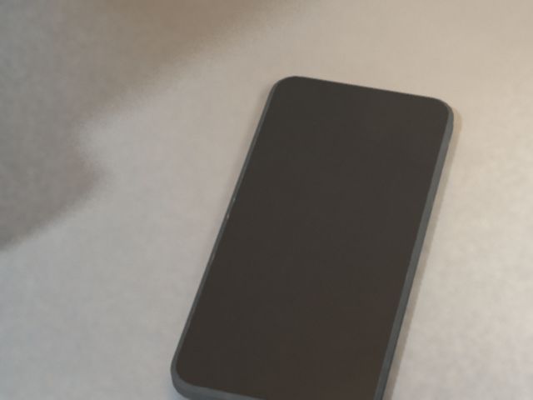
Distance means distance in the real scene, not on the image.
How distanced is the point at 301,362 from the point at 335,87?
126 millimetres

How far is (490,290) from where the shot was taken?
1.817 feet

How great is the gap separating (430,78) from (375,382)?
0.146m

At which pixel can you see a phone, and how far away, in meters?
(316,247), 0.559 meters

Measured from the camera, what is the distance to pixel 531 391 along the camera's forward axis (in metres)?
0.527

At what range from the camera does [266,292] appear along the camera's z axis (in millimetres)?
548

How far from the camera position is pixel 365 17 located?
2.108 ft

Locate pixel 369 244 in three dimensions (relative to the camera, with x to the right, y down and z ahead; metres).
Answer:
(0.036, 0.016, 0.559)

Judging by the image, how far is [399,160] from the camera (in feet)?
1.912

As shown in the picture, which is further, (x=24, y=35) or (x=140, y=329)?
(x=24, y=35)

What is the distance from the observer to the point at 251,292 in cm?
54.8

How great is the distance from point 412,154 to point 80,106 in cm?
13.2

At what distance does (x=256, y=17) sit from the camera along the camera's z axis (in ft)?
2.118

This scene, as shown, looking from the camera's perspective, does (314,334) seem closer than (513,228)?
Yes

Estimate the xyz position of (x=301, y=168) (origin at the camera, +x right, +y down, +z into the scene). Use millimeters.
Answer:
(13, -11, 582)

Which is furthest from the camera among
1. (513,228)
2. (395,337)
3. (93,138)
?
(93,138)

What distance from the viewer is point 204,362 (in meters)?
0.531

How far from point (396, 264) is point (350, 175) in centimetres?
4.4
